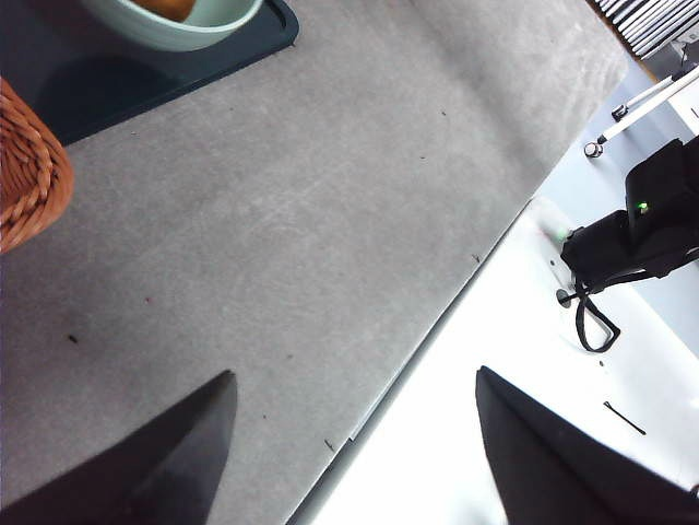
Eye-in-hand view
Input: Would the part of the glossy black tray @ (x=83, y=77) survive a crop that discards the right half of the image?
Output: Yes
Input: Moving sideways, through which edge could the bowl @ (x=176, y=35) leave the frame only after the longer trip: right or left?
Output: Right
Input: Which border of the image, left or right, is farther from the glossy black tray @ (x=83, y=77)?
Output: Right
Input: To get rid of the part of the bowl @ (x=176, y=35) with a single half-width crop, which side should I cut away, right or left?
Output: Left
